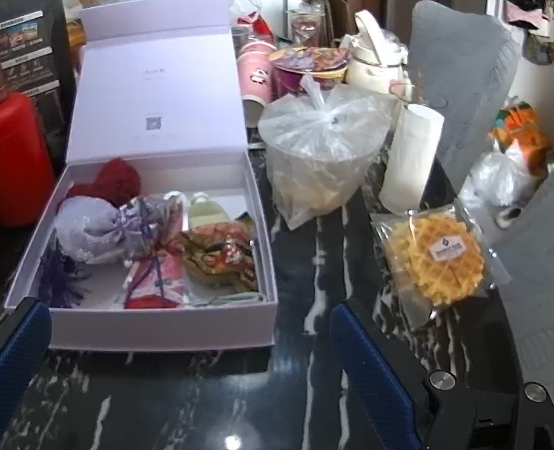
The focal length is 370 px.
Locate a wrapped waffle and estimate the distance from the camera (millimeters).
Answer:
(438, 256), 322 millimeters

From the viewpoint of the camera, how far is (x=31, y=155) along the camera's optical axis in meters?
0.36

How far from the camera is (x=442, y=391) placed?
78mm

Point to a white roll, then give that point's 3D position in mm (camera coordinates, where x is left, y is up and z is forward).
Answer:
[410, 156], at (-152, 72, 395)

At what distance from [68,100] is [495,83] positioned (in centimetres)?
68.6

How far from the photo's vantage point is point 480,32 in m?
0.63

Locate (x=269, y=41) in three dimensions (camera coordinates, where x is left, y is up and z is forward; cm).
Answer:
(0.3, 41.2, 77.5)

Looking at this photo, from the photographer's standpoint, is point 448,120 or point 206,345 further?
point 448,120

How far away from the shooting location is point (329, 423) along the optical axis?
0.26 m

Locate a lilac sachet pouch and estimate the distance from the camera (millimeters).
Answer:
(86, 233), 282 millimeters

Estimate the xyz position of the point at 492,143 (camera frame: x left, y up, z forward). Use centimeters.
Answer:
(-112.6, 37.7, 165.1)

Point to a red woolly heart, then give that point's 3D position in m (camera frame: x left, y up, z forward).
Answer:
(110,175), at (0.175, 0.052, 0.364)

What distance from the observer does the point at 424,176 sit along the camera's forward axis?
1.329ft

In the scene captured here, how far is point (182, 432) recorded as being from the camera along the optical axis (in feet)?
0.80

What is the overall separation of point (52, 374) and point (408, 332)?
0.32 meters

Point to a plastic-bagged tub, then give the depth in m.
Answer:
(319, 150), 0.374 m

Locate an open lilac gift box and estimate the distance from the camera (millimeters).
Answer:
(162, 328), 272 millimeters

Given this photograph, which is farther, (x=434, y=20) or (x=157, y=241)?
(x=434, y=20)

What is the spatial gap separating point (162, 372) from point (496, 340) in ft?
1.03

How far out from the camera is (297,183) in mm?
399

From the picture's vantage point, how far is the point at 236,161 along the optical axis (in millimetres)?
437

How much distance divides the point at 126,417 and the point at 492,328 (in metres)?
0.34

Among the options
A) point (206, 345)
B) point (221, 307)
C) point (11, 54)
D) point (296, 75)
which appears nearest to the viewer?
point (221, 307)
